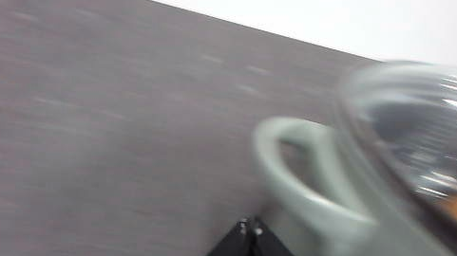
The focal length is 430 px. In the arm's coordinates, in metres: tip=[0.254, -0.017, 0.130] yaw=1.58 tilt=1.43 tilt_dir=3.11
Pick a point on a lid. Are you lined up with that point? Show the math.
Lid: pixel (453, 138)
Going straight down, the gripper lands: below the image
Offset right in the image ≈ 0.153 m
Offset up in the image ≈ 0.165 m
Image right, in the arm's axes = (cos(yaw), sin(yaw)) = (cos(1.58), sin(1.58)) = (-0.009, 1.000)
Image up, in the arm's axes = (-sin(yaw), cos(yaw)) = (-1.000, -0.009)
Move = offset right × image right + offset up × image up = 0.153 × (-0.009, 1.000) + 0.165 × (-1.000, -0.009) = (-0.166, 0.152) m
New position = tip + move = (0.254, -0.017) + (-0.166, 0.152) = (0.088, 0.135) m
Distance to move = √((-0.166)² + 0.152²) = 0.225 m
Lined up (within 0.02 m)? 0.225 ≥ 0.02, so no
